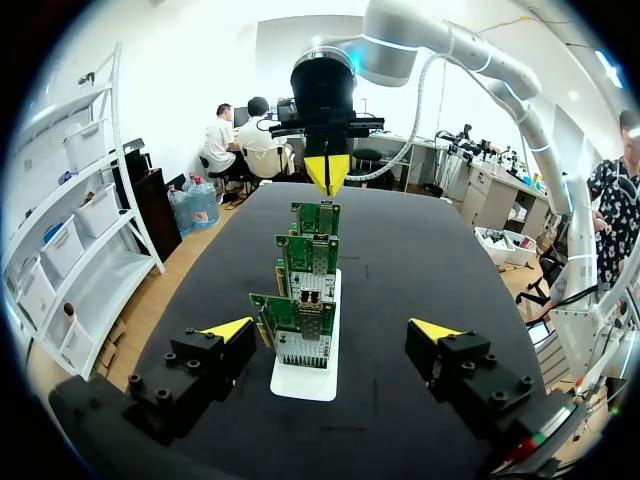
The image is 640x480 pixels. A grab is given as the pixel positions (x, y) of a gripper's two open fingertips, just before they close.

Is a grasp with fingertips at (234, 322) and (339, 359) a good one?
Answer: No

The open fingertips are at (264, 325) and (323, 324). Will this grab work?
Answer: No

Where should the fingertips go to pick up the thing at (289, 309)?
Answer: [[246, 305], [345, 337]]

